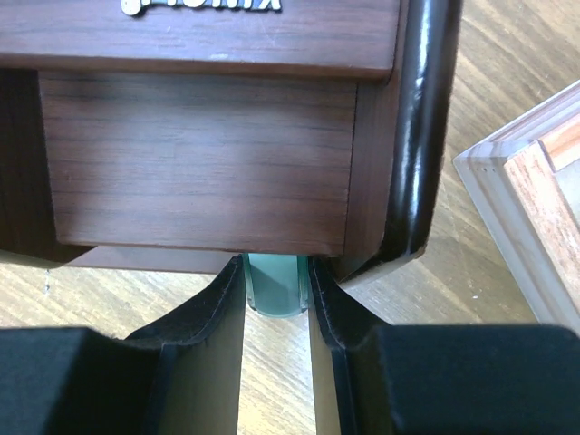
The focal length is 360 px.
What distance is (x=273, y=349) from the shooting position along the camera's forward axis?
0.705 ft

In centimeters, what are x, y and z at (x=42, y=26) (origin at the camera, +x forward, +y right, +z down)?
(6.4, -4.6, -3.5)

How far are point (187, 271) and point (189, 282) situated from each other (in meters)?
0.051

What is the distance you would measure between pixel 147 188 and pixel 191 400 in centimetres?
6.7

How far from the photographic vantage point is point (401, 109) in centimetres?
6.2

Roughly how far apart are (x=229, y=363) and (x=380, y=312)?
13.4 centimetres

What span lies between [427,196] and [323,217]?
4.7 cm

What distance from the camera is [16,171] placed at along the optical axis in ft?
0.309

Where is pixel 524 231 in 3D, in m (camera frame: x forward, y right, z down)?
(0.159, 0.105, 0.005)

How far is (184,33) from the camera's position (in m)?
0.063

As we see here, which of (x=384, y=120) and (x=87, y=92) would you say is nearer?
(x=384, y=120)

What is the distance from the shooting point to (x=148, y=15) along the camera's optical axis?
0.206 feet

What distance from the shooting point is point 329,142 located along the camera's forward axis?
10.4 centimetres

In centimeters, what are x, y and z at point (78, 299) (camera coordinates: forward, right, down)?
(21.0, -12.7, 4.8)

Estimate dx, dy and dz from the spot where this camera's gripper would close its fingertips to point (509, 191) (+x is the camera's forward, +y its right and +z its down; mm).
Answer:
(1, 99, -31)

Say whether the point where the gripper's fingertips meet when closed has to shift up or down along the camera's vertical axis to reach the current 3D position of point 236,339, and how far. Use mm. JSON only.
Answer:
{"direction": "down", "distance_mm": 18}

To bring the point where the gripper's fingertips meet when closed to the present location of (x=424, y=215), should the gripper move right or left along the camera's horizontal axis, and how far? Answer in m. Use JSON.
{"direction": "right", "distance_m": 0.030}

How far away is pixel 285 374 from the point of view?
0.714 ft

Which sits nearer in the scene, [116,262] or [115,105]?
[115,105]

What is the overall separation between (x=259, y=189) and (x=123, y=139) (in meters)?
0.043

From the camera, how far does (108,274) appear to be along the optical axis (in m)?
0.207

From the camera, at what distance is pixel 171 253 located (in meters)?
0.156

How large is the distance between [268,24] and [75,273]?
0.658 feet

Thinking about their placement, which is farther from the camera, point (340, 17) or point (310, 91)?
point (310, 91)

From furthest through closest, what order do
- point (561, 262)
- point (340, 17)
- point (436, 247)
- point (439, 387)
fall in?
point (436, 247)
point (561, 262)
point (340, 17)
point (439, 387)

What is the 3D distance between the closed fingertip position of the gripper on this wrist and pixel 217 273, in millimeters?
30

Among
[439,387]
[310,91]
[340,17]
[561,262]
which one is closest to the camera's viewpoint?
[439,387]
